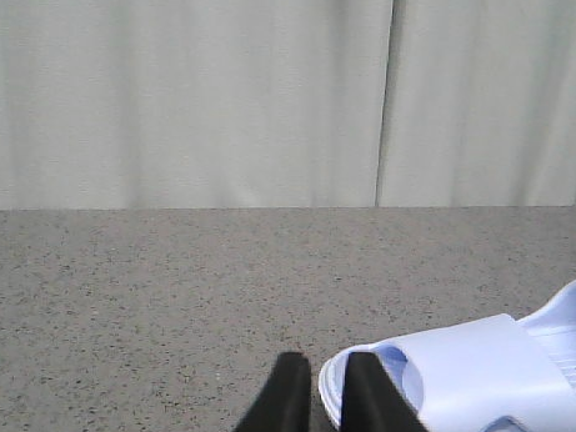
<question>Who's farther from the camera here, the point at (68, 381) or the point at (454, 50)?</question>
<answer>point at (454, 50)</answer>
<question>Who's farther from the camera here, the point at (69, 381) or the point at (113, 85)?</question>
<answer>point at (113, 85)</answer>
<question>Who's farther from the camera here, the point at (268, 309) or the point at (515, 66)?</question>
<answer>point at (515, 66)</answer>
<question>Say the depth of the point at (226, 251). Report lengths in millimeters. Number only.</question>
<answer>546</answer>
